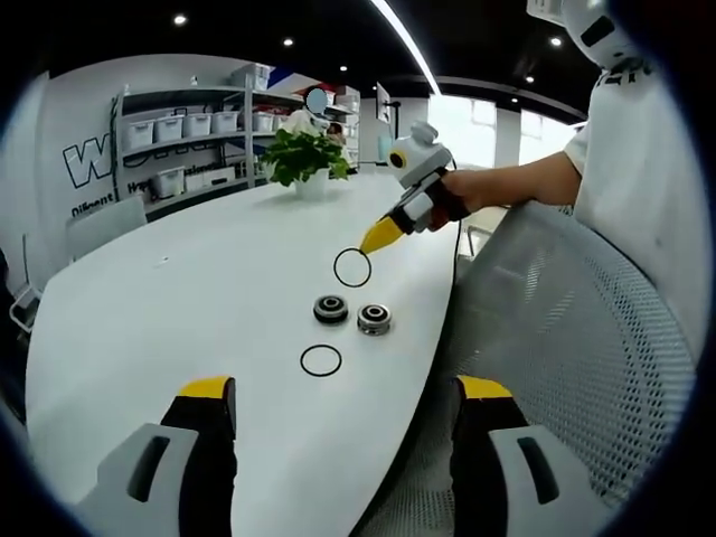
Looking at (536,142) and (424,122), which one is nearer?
(424,122)

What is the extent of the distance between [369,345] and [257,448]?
165mm

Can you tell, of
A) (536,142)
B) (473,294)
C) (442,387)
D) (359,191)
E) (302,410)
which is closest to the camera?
(302,410)

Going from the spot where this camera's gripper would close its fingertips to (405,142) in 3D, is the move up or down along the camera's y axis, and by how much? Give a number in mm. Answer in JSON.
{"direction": "up", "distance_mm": 223}

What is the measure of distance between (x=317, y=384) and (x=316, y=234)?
0.42 metres

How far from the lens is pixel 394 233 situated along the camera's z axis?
0.25 metres

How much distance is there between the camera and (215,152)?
231.8cm

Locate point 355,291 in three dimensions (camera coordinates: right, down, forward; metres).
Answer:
(0.002, 0.028, 0.358)

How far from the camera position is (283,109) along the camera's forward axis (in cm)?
289.4

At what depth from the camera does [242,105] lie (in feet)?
7.14

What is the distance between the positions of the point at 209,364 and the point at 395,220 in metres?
0.27

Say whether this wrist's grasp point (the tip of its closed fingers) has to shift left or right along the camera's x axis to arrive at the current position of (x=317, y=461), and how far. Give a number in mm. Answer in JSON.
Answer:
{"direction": "left", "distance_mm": 33}

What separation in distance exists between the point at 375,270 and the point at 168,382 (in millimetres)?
363

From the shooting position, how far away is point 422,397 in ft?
0.67

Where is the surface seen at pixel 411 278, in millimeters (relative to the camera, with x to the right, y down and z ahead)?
(97, 9, 395)

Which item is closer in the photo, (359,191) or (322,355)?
(322,355)

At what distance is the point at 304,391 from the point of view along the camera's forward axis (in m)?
0.20

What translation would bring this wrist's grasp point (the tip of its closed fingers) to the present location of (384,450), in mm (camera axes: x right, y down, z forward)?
(21, 86, 37)

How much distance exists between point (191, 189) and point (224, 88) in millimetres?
1138

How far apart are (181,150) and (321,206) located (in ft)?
7.92

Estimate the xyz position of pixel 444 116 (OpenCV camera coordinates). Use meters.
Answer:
(2.118, -3.641, 4.369)

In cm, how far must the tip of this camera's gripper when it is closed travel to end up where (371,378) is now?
11.6

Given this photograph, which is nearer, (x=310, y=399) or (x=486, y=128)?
(x=310, y=399)

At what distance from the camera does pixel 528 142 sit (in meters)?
3.71

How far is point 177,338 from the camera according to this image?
0.25 meters

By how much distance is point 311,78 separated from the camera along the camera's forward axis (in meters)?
3.21

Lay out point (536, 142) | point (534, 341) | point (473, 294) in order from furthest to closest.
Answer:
point (536, 142), point (473, 294), point (534, 341)
